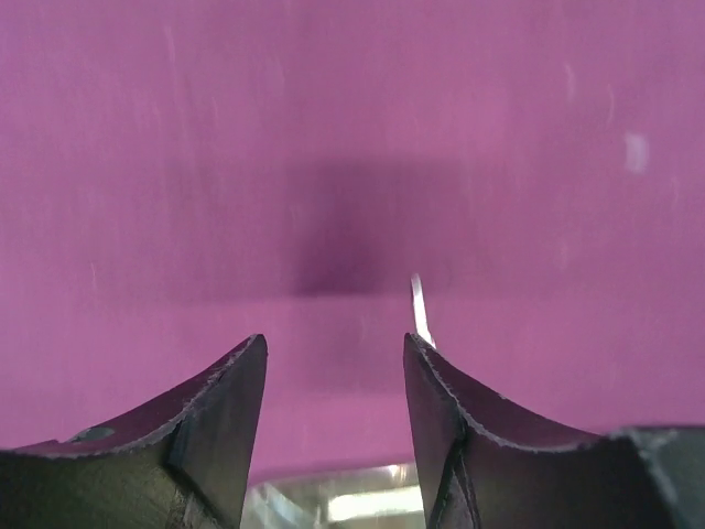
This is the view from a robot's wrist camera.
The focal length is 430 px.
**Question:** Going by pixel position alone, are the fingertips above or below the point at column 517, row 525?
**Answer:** above

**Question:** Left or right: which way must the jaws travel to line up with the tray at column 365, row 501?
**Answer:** right

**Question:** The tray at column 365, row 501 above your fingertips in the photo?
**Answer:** no

